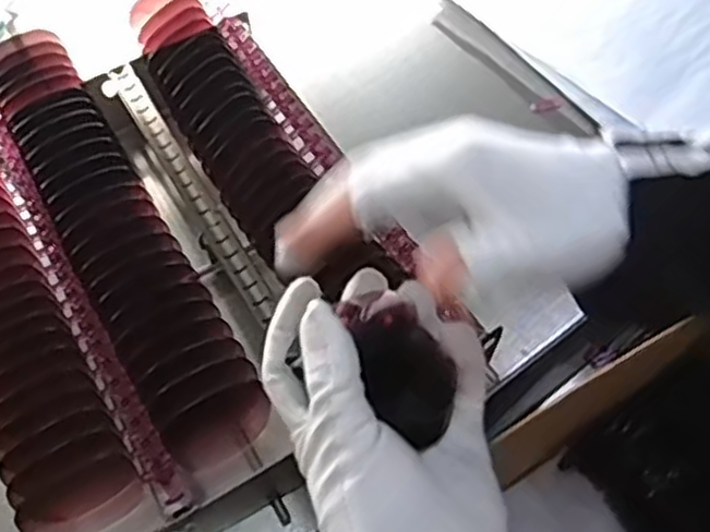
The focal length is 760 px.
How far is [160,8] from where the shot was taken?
1.623 feet

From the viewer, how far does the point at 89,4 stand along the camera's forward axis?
0.68 meters

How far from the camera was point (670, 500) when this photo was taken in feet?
1.80

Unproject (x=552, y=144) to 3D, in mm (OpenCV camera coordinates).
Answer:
(79, -49, 311)

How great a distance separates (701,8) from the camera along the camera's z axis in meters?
0.58

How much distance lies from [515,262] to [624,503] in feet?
1.15

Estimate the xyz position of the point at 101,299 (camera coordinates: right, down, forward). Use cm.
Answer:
(-12.8, 1.7, 37.8)

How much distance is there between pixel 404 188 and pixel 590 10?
1.475 ft

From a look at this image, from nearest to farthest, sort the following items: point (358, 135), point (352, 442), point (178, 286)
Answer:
point (352, 442) → point (178, 286) → point (358, 135)

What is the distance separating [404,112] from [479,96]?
0.220ft

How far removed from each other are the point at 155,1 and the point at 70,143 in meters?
0.13

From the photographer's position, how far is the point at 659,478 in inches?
21.90

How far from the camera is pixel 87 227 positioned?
399 millimetres

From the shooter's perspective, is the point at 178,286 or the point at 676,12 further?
the point at 676,12

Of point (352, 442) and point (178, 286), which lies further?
point (178, 286)

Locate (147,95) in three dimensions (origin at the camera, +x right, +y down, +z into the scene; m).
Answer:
(-0.142, -0.117, 0.507)

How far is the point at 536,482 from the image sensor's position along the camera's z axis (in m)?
0.57

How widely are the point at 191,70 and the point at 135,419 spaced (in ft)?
0.77

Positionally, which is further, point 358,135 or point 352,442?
point 358,135

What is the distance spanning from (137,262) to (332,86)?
25.5cm

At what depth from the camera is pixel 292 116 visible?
1.583 ft

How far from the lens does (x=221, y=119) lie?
0.47 m

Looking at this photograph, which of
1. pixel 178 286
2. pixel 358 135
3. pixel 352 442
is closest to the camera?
pixel 352 442
